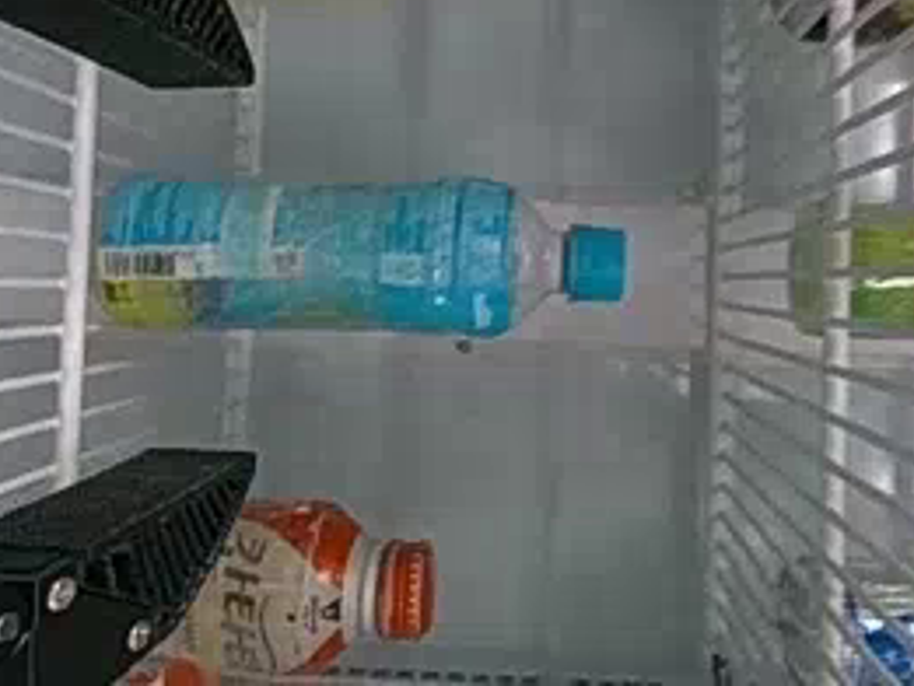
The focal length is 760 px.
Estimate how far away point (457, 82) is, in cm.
46.8
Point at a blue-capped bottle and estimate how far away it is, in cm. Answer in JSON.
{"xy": [418, 257], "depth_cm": 27.8}
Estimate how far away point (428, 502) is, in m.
0.461
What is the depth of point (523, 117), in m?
0.466
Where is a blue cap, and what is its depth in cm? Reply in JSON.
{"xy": [593, 243], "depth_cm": 29.6}
